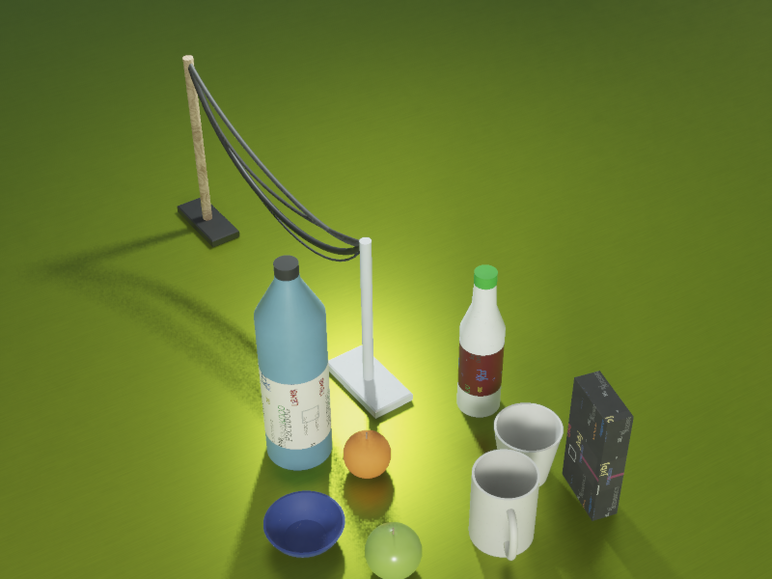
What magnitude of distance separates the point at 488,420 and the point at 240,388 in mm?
352

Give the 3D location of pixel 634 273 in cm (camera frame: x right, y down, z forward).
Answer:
(39.2, -2.5, 189.7)

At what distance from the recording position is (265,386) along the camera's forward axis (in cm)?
150.6

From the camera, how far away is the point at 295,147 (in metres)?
2.189

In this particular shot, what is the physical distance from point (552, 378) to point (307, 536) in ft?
1.439

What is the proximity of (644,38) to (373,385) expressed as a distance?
1.191 meters

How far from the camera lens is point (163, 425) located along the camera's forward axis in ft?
5.401

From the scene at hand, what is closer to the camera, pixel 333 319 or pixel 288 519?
pixel 288 519

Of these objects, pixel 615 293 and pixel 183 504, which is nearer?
pixel 183 504

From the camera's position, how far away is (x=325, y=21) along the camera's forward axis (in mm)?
2573

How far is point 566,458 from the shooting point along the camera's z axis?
60.77 inches

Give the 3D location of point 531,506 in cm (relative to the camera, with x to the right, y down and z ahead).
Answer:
(17.2, 25.7, 142.8)

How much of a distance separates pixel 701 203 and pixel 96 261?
101.0 centimetres

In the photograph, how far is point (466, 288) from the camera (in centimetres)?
187.2

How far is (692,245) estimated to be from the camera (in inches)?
76.86

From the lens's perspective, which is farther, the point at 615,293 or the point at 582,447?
the point at 615,293

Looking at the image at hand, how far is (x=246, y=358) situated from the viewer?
5.739 ft
